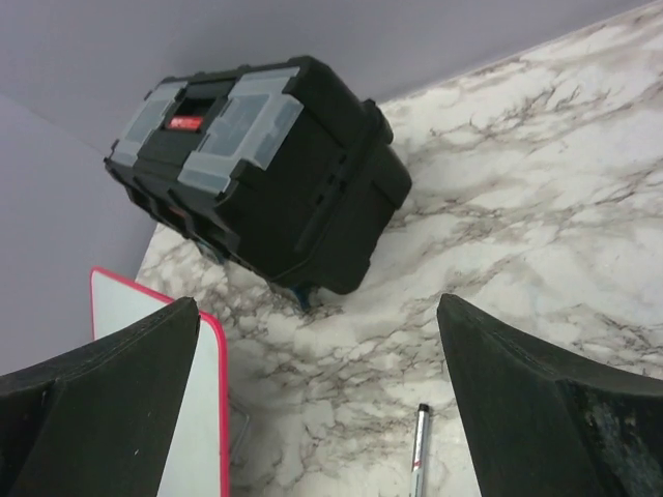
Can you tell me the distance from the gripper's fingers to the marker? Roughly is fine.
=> Right now, the marker is 27 cm from the gripper tips.
